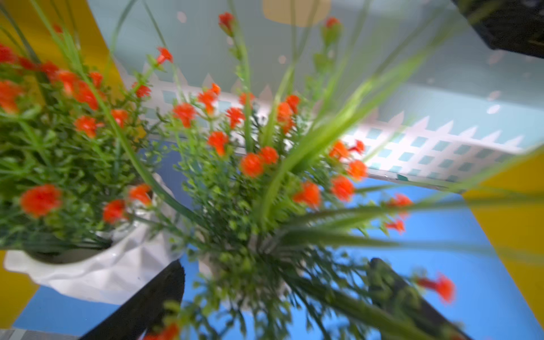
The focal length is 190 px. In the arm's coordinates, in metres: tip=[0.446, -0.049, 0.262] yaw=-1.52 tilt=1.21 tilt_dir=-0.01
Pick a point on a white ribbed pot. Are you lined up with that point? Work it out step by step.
White ribbed pot: pixel (104, 278)
Where the gripper would land if lowered vertically: (255, 306)
Error right in the image: about -0.100 m
Error up in the image: about 0.004 m
Image right, in the arm's axes = (cos(yaw), sin(yaw)) = (cos(-1.52), sin(-1.52)) = (0.051, -0.999)
Image up, in the arm's axes = (-sin(yaw), cos(yaw)) = (0.999, 0.051)
Move = error right * image right + error up * image up = -0.100 * (0.051, -0.999) + 0.004 * (0.999, 0.051) = (-0.001, 0.100) m
Goal = tip + move = (0.446, -0.049) + (-0.001, 0.100) = (0.445, 0.051) m
Distance to move = sqrt((-0.001)^2 + 0.100^2) = 0.100 m
Lined up (within 0.02 m)? 0.100 >= 0.02, so no
